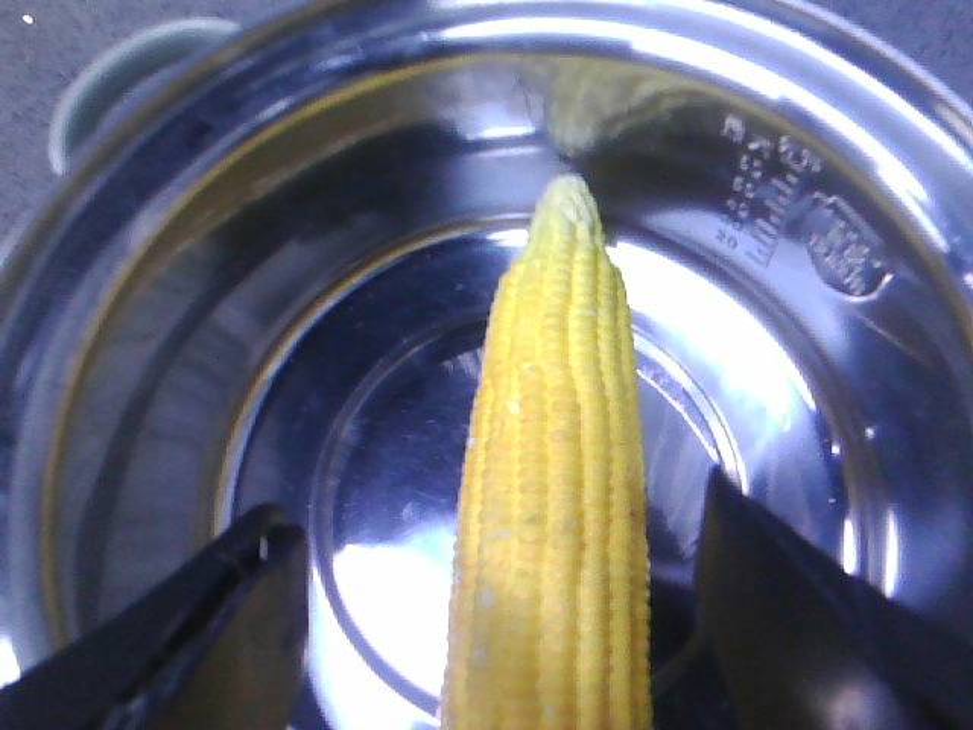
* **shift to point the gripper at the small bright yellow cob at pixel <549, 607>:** right by 0.9 cm, down by 1.8 cm
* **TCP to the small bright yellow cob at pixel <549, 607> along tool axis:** 1.0 cm
